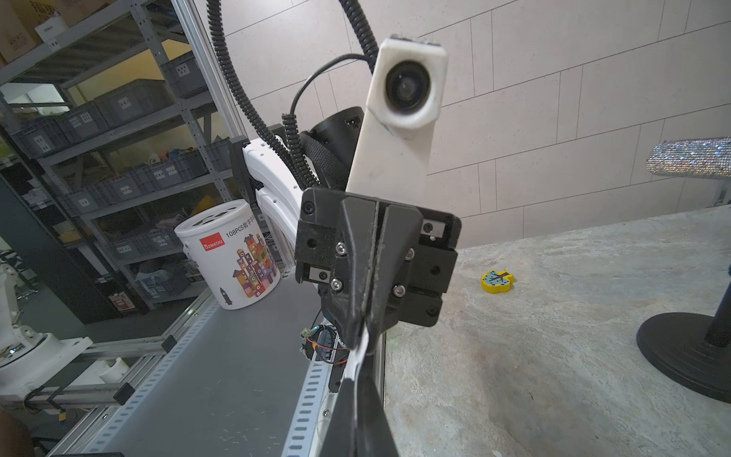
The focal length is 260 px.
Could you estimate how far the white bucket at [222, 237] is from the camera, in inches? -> About 23.6 inches
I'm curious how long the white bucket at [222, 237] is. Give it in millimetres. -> About 263 millimetres
